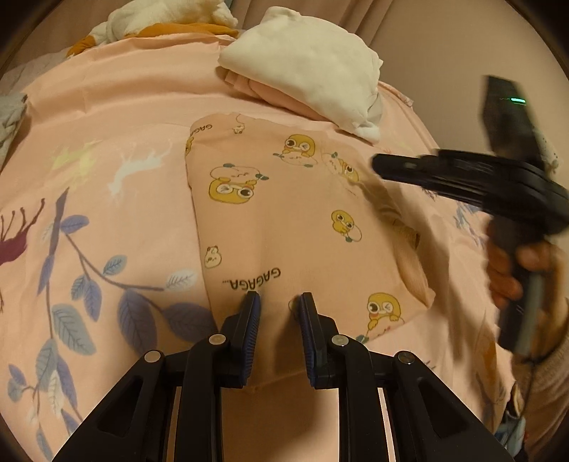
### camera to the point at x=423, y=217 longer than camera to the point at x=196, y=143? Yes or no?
Yes.

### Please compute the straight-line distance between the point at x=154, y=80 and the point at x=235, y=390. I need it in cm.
38.6

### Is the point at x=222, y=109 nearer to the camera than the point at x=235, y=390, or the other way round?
point at x=235, y=390

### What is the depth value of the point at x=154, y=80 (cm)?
21.6

